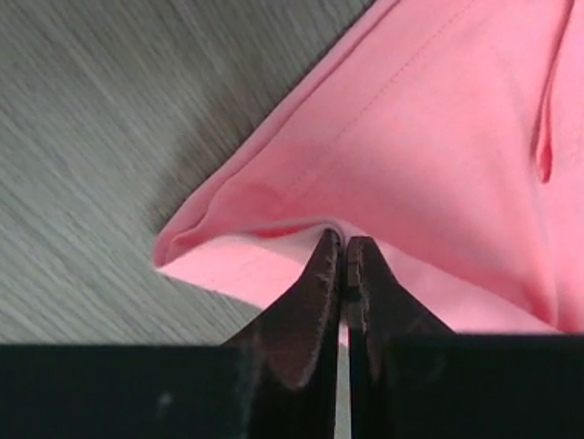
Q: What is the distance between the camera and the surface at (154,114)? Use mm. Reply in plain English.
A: The range from the camera to the surface at (154,114) is 175 mm.
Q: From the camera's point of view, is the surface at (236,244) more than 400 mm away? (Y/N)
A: N.
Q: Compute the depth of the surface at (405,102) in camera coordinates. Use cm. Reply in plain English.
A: The surface at (405,102) appears at a camera distance of 19.8 cm.
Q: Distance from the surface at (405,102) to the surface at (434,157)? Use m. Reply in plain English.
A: The real-world distance between the surface at (434,157) and the surface at (405,102) is approximately 0.027 m.
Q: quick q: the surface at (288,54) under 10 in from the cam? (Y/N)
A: Y.
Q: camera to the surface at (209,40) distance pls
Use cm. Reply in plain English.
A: The surface at (209,40) has a depth from the camera of 16.8 cm.
